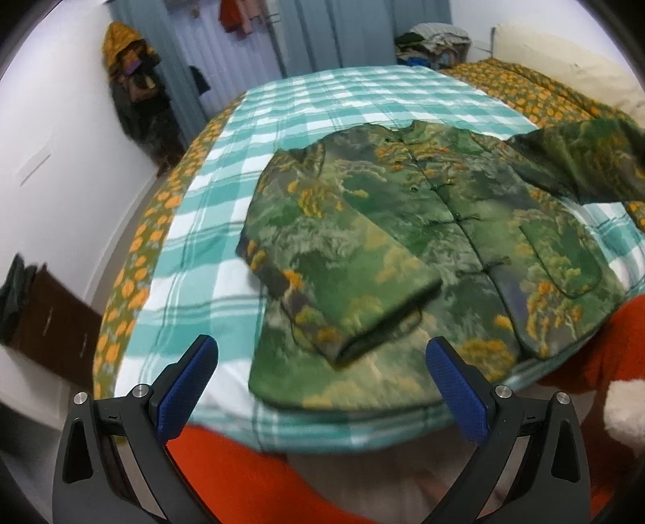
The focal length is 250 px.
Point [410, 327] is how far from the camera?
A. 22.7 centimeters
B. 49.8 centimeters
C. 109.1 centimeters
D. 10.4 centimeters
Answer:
A.
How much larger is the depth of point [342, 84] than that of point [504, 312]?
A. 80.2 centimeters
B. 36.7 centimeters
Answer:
A.
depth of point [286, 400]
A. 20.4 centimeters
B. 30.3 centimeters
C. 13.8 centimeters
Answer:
A.
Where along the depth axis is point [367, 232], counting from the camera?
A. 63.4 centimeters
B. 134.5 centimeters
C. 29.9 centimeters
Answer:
C.
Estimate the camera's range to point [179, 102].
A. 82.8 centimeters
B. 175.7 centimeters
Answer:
B.
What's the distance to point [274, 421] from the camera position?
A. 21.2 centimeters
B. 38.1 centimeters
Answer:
A.
